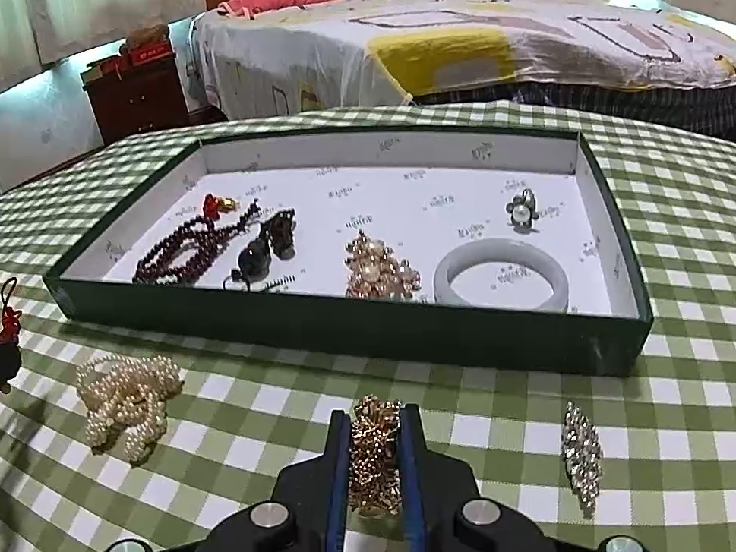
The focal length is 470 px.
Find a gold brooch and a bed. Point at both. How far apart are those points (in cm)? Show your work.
Gold brooch: at (383, 271), depth ≈ 23.5 cm
Bed: at (462, 47), depth ≈ 54.8 cm
Gap across the image ≈ 35.5 cm
Depth gap = 54.8 - 23.5 = 31.3 cm
Distance = sqrt(gap across the image^2 + depth gap^2) = sqrt(35.5^2 + 31.3^2) = 47.3 cm
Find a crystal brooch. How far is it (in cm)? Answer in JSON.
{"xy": [582, 458], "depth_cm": 15.4}
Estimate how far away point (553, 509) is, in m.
0.144
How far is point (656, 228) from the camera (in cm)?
26.7
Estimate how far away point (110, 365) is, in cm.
21.6
